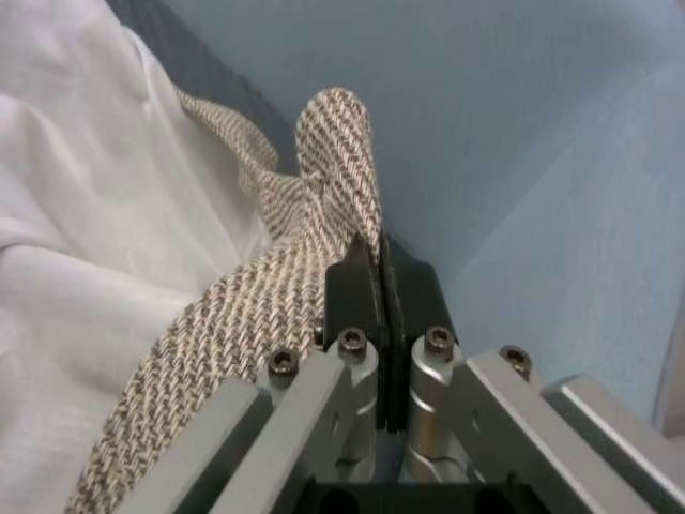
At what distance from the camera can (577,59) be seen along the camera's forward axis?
1.321 feet

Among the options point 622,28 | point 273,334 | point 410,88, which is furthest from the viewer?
point 410,88

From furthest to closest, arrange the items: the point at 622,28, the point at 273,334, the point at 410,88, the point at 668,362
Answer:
the point at 410,88
the point at 622,28
the point at 668,362
the point at 273,334

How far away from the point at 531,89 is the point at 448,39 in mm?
115

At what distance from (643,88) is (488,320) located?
25.0 cm

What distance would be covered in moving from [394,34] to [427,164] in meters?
0.147

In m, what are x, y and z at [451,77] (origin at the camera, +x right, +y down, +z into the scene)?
(0.153, -0.184, 0.471)

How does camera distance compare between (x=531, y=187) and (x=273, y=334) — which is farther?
(x=531, y=187)

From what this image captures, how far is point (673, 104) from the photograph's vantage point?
1.163ft

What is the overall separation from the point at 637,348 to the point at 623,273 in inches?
2.08

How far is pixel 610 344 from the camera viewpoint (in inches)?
10.40

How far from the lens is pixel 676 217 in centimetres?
30.9

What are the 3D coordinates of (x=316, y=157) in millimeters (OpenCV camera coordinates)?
(-10, -32, 148)

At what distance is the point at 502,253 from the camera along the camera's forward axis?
1.518ft

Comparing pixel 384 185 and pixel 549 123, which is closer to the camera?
pixel 549 123

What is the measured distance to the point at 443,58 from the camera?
1.530ft

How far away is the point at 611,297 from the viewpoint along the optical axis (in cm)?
28.3

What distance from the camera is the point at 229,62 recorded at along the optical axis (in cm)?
61.6

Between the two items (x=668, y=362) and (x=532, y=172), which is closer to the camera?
(x=668, y=362)

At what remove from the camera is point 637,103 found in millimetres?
371

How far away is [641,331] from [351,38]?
1.418 feet

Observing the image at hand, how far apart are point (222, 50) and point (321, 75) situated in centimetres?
19.9

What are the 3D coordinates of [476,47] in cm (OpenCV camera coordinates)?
(17.8, -20.3, 44.5)
